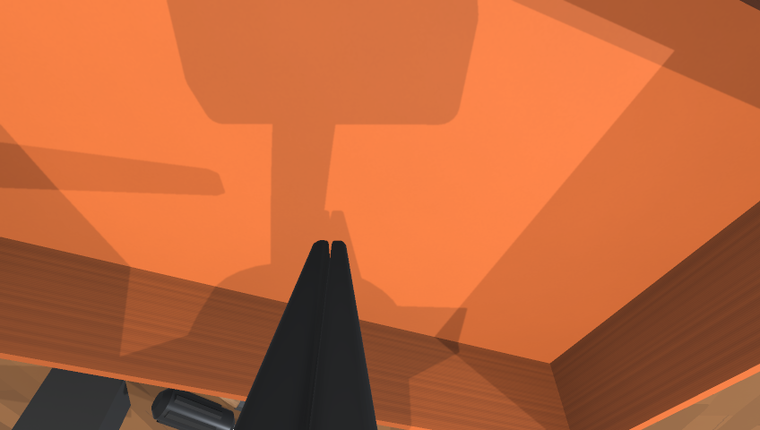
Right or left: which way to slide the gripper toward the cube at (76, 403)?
Left
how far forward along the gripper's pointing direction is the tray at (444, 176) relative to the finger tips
2.1 centimeters
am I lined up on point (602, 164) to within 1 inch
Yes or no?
No
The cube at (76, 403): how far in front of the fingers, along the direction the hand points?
1.0 centimeters
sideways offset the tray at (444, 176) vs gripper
Right by 2.9 centimeters
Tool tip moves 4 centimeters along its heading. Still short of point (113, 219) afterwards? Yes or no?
No
